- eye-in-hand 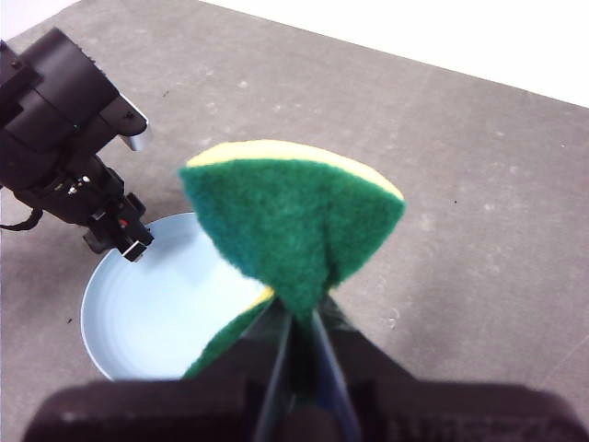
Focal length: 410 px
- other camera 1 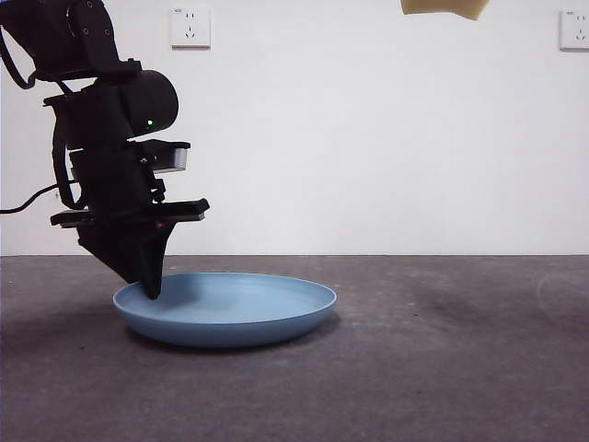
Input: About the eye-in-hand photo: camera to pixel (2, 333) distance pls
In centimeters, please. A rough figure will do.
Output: 41
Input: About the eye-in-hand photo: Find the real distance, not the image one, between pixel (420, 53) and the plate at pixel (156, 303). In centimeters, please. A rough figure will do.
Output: 59
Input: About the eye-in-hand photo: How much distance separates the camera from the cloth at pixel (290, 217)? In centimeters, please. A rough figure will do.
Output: 11
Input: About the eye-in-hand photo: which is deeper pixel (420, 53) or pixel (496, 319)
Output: pixel (420, 53)
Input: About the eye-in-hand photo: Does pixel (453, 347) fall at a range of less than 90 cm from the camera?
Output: yes
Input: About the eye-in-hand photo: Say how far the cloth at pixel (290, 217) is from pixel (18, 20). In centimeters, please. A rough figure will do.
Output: 91
